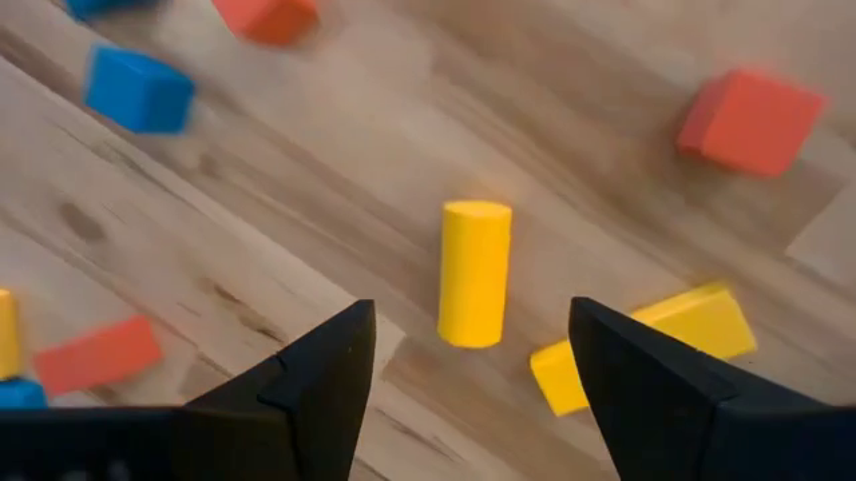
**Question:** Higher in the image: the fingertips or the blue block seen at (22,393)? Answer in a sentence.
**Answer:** The fingertips are higher in the image.

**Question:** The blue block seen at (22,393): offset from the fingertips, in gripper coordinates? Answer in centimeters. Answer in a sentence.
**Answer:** In the gripper's own frame, the offset from the fingertips to the blue block seen at (22,393) is 29.2 centimeters left, 14.3 centimeters down and 14.1 centimeters forward.

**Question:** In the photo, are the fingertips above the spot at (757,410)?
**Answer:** Yes.

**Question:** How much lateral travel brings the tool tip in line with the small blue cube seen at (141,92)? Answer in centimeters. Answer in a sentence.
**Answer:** The lateral shift required before the jaws line up with the small blue cube seen at (141,92) is 14.7 centimeters left.

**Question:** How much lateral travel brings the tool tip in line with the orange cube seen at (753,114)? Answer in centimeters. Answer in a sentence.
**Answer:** The lateral shift required before the jaws line up with the orange cube seen at (753,114) is 9.7 centimeters right.

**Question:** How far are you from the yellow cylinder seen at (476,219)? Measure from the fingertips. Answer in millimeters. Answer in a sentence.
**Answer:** The straight-line distance between the gripper tips and the yellow cylinder seen at (476,219) is 74 millimeters.

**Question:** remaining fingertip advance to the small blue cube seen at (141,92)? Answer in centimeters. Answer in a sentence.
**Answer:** The approach depth from the fingertips to the small blue cube seen at (141,92) is about 11.4 centimeters.

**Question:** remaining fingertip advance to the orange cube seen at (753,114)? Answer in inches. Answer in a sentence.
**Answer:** Looking down the gripper's axis, the fingertips are behind the orange cube seen at (753,114) by 2.2 inches.

